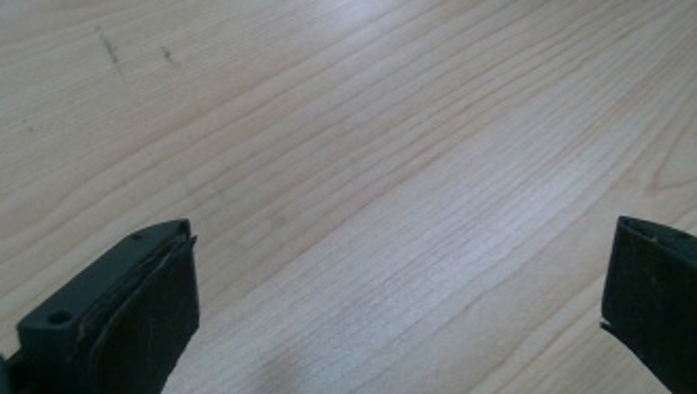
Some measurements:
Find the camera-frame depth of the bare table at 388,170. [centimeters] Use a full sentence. In camera coordinates, the bare table at 388,170 has a depth of 17.2cm.
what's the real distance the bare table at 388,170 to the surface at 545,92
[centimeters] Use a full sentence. The actual distance between the bare table at 388,170 and the surface at 545,92 is close to 7.6cm.
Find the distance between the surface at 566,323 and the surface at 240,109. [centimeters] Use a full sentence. The surface at 240,109 lies at a distance from the surface at 566,323 of about 14.4cm.
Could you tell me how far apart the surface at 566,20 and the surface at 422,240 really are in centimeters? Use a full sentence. Measured in 3D, the distance from the surface at 566,20 to the surface at 422,240 is 13.2cm.
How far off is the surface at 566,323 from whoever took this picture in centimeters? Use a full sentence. Relative to the camera, the surface at 566,323 sits at a depth of 14.2cm.
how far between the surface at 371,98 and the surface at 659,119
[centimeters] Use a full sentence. The actual distance between the surface at 371,98 and the surface at 659,119 is close to 11.4cm.
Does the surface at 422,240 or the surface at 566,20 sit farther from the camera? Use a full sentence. Between the surface at 566,20 and the surface at 422,240, the one that lies farther from the camera is the surface at 566,20.
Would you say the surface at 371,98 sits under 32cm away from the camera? Yes.
